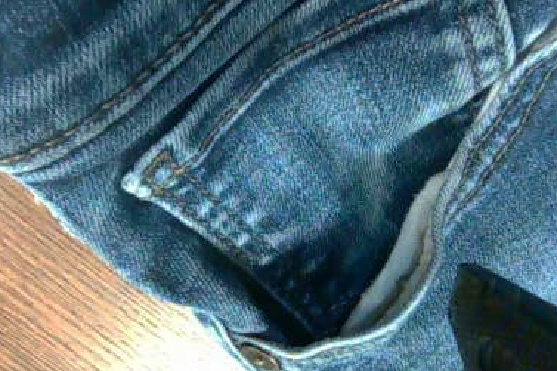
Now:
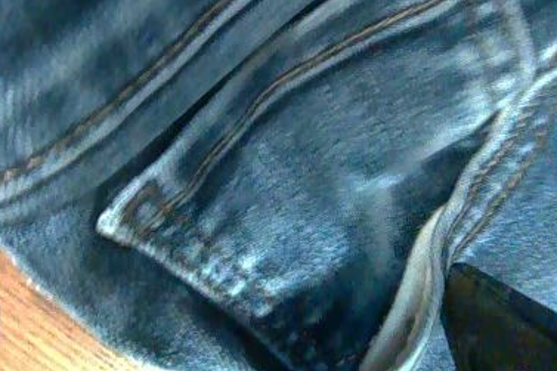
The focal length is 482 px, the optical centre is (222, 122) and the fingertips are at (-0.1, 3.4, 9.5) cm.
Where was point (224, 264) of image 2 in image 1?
[230, 219]
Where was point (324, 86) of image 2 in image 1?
[322, 65]
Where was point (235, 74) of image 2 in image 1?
[239, 56]
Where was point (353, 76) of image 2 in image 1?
[349, 56]
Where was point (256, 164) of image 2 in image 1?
[259, 134]
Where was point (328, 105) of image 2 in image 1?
[326, 82]
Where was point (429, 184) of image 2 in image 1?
[419, 153]
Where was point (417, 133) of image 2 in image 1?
[407, 108]
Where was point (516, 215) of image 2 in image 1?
[502, 184]
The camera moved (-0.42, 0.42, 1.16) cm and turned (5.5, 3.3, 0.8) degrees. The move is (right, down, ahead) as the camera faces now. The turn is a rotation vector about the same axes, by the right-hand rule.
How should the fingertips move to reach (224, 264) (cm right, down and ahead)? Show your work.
Match in image 1: (230, 219)
Lens distortion: small
Without the rotation = (230, 219) rotated by (-5.5, -3.3, -0.8) degrees = (204, 268)
Shift in x = 204 - 224 = -20 px
Pixels from centre = 204 - 222 = -18 px
Depth = (focal length · move right - pixels from centre · move ahead) / shift = (482 · (-0.42) - (-18) · 1.16) / (-20) = (-202.44 - (-20.88)) / (-20) = -181.56 / (-20) = 9.1 cm
Right of the camera = (x - centre x) · depth / focal length = (224 - 222) · 9.1 / 482 = 0.0 cm
Down from the camera = (y - centre y) · depth / focal length = (264 - 122) · 9.1 / 482 = 2.7 cm
From the fingertips = (right, down, depth) - fingertips = (0.0, 2.7, 9.1) - (-0.1, 3.4, 9.5) = (0.1, -0.7, -0.4) cm
Between the fingers? yes
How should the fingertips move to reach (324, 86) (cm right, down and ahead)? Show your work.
Match in image 1: (322, 65)
Lens distortion: small
Without the rotation = (322, 65) rotated by (-5.5, -3.3, -0.8) degrees = (292, 111)
Shift in x = 292 - 324 = -32 px
Pixels from centre = 292 - 222 = 70 px
Depth = (focal length · move right - pixels from centre · move ahead) / shift = (482 · (-0.42) - 70 · 1.16) / (-32) = (-202.44 - 81.2) / (-32) = -283.64 / (-32) = 8.9 cm
Right of the camera = (x - centre x) · depth / focal length = (324 - 222) · 8.9 / 482 = 1.9 cm
Down from the camera = (y - centre y) · depth / focal length = (86 - 122) · 8.9 / 482 = -0.7 cm
From the fingertips = (right, down, depth) - fingertips = (1.9, -0.7, 8.9) - (-0.1, 3.4, 9.5) = (2.0, -4.1, -0.6) cm
Between the fingers? no
